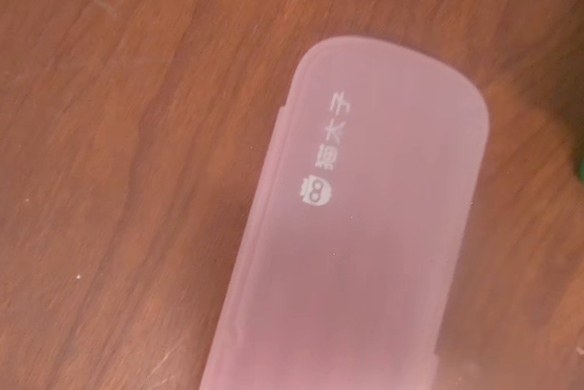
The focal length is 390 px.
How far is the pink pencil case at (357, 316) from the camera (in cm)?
13.6
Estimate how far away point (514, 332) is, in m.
0.15
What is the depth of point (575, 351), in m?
0.15
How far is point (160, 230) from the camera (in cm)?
15.0
